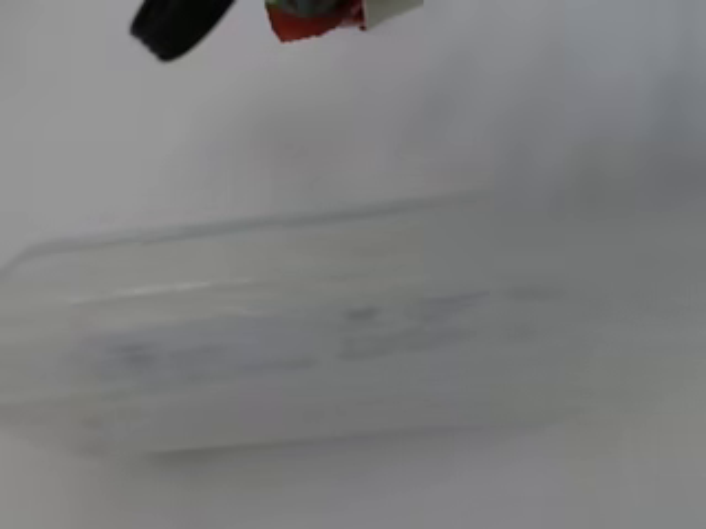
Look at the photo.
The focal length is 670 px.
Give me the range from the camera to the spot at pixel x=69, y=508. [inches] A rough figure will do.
12in
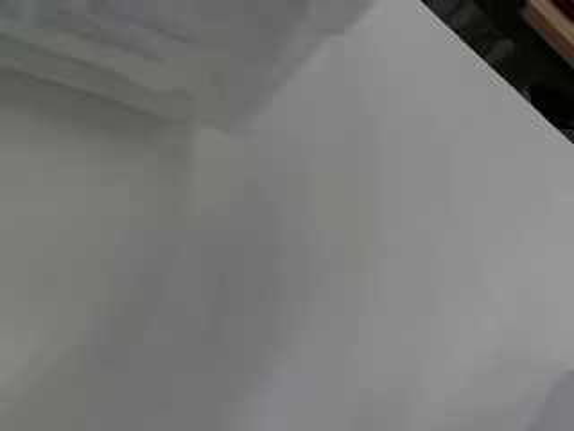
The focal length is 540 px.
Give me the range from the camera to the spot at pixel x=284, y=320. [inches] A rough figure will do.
12in
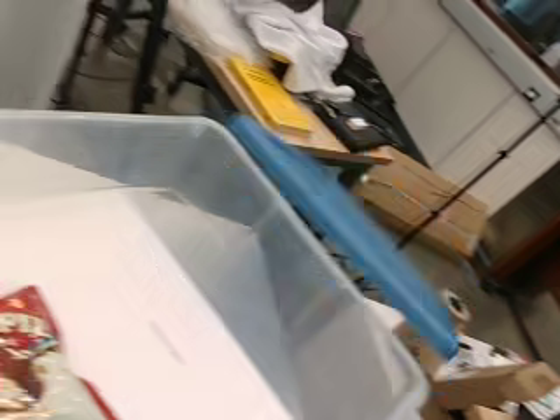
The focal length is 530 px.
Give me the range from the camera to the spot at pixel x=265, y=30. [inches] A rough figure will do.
44in
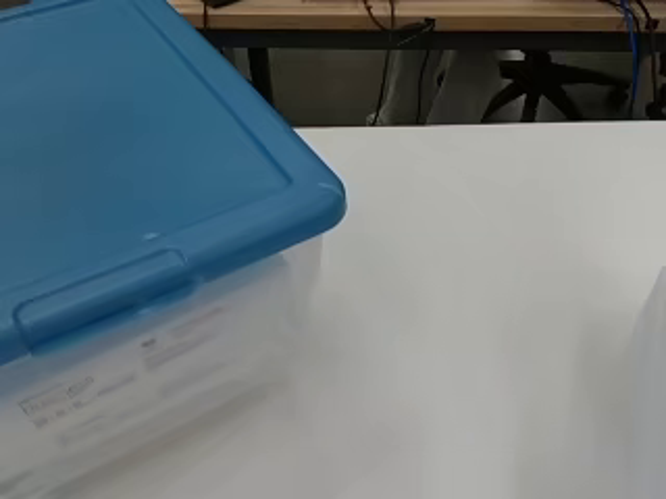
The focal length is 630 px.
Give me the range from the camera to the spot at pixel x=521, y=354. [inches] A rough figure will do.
21in
